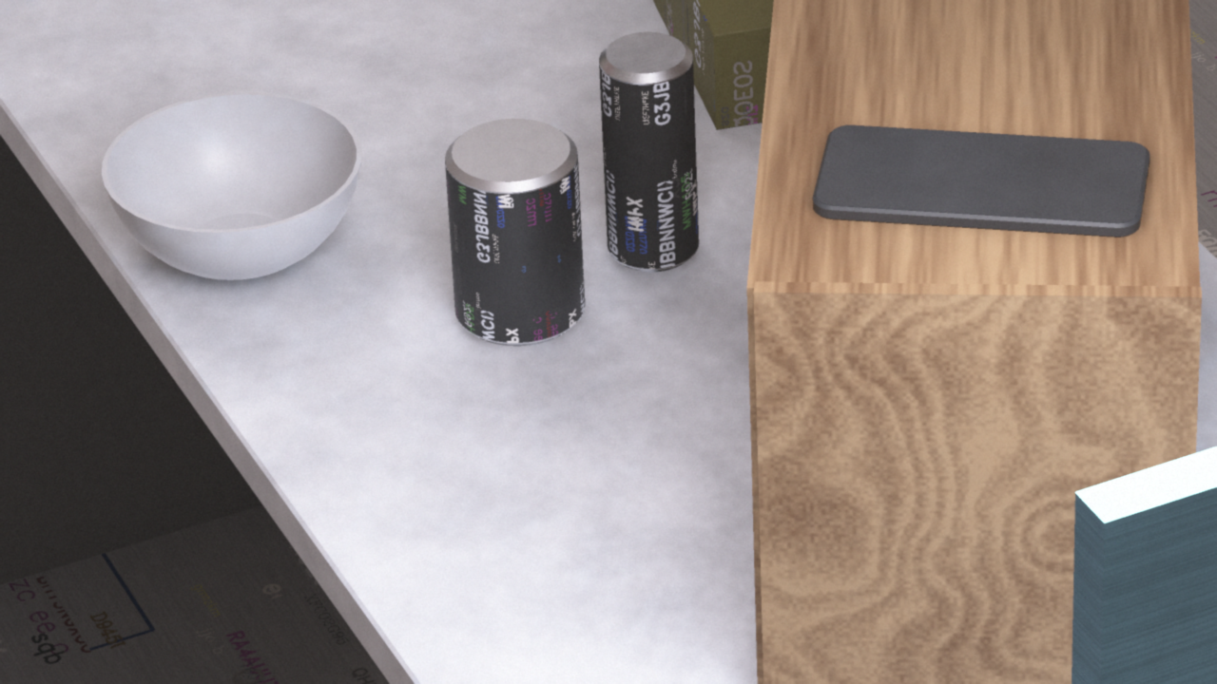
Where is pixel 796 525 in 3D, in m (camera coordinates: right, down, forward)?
(0.093, 0.091, 2.443)

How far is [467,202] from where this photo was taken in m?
2.743

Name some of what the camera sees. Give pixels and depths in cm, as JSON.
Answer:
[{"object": "bowl", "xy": [233, 181], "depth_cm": 291.8}]

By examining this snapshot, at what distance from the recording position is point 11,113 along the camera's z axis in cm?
301.6

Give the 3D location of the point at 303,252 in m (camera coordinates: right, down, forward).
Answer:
(-0.174, -0.051, 2.831)

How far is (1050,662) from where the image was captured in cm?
248.0

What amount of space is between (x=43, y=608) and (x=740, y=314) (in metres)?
1.091

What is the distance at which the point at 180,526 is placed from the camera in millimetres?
3826

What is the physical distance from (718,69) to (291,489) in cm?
42.6

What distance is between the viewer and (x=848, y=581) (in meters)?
2.461

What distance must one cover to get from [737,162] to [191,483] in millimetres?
979

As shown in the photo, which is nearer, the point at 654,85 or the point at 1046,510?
the point at 1046,510

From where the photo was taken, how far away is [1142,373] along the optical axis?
7.794 feet

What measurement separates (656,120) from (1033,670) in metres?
0.457

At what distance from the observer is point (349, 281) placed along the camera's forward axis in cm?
285.1

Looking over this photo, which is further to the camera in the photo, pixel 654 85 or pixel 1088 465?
pixel 654 85

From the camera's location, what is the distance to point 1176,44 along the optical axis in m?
2.538

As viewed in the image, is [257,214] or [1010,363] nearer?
[1010,363]
